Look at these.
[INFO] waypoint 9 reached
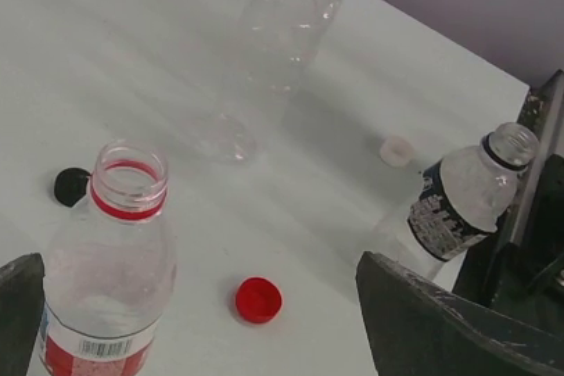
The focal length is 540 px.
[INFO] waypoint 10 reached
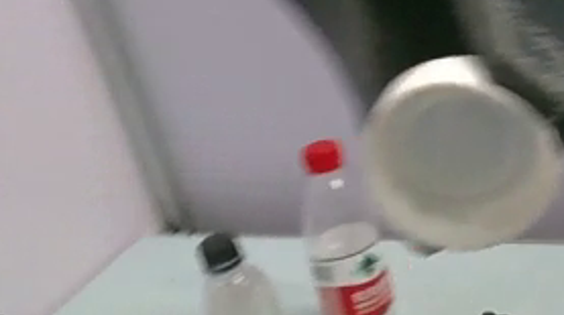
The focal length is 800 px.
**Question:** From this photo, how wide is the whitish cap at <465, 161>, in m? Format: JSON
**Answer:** {"answer_m": 0.034}

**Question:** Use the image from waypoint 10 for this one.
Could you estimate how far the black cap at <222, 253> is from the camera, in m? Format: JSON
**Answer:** {"answer_m": 0.586}

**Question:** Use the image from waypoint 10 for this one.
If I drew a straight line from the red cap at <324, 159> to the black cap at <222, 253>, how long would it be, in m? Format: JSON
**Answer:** {"answer_m": 0.118}

